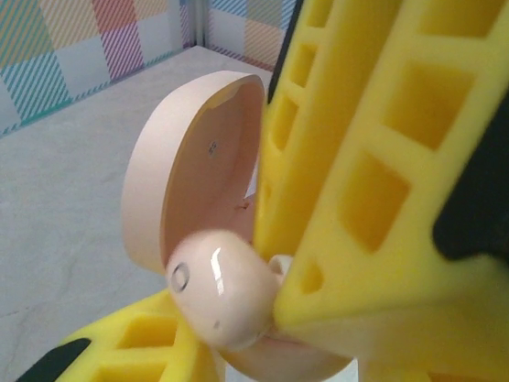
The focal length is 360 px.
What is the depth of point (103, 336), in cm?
6.9
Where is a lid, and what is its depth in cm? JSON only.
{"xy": [192, 162], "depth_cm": 6.8}
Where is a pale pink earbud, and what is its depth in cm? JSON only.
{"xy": [222, 286], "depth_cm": 5.2}
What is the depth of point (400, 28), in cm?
4.3
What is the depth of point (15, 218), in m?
0.418
